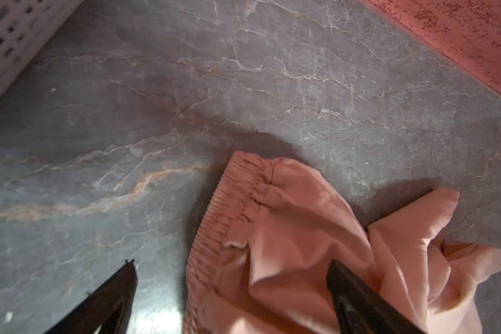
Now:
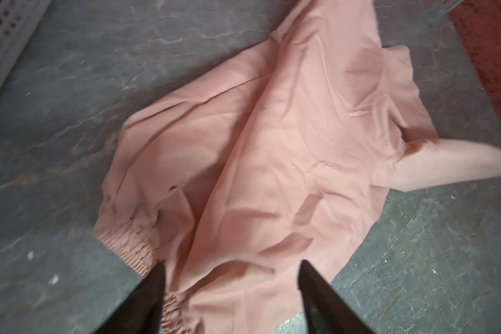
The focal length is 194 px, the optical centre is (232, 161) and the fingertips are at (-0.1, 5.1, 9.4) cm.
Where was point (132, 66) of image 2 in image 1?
[195, 88]
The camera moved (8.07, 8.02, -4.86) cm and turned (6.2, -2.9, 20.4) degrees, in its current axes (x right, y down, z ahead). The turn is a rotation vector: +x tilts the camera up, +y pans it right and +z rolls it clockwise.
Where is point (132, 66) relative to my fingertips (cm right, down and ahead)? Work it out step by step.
In image 1: (195, 88)
Lens distortion: small
With the camera's turn undone = (195, 88) rotated by (-6.2, 2.9, -20.4) degrees = (187, 126)
Shift in y = 126 - 66 = 60 px
Pixels from centre = 126 - 161 = -35 px
Depth = (focal length × move down - pixels from centre × move ahead) / shift = (194 × 8.02 - (-35) × (-4.86)) / 60 = (1555.88 - 170.1) / 60 = 1385.78 / 60 = 23.1 cm
Right of the camera ≈ -11.9 cm
Down from the camera ≈ -10.7 cm
Offset = (right, down, depth) - fingertips = (-11.9, -10.7, 23.1) - (-0.1, 5.1, 9.4) = (-11.8, -15.8, 13.7) cm
If I closed now, would that point be between the fingertips? no
